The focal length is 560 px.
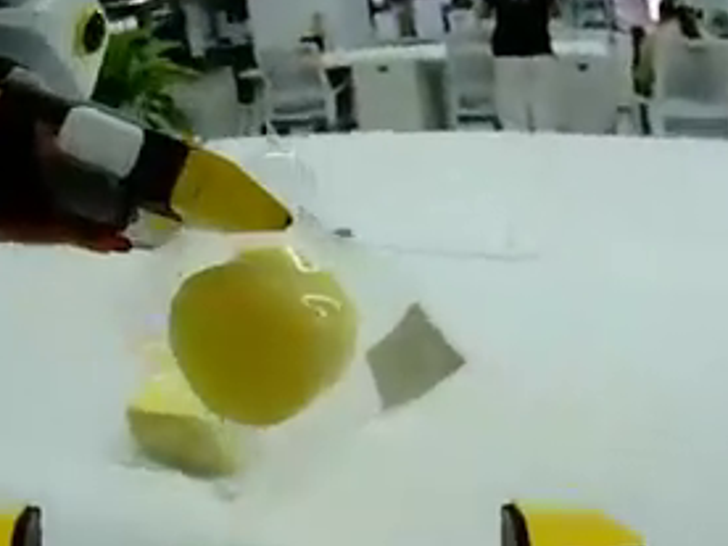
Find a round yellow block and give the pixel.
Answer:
(262, 333)

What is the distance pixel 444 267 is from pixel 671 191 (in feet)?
1.433

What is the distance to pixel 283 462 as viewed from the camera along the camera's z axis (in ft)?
1.183

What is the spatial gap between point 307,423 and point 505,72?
2.808m

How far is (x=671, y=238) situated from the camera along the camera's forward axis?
616 millimetres

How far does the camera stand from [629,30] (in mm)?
2926

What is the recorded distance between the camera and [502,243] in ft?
2.114

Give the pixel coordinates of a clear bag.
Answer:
(307, 304)

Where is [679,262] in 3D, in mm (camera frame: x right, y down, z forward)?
(361, -11, 561)

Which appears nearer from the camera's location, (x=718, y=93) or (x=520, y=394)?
(x=520, y=394)

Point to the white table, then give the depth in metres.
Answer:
[689,383], 0.383 metres

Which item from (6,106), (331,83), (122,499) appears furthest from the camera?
(331,83)

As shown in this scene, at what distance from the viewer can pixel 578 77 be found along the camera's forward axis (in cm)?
284.8

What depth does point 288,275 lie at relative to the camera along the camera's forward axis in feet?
0.740

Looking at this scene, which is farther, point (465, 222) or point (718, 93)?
point (718, 93)

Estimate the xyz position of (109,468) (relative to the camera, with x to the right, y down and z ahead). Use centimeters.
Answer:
(-18.1, 14.4, 35.7)

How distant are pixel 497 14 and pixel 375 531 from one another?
2914 mm

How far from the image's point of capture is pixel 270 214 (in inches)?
8.95

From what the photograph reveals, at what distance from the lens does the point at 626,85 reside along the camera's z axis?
295.3cm

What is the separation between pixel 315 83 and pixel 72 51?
3444mm
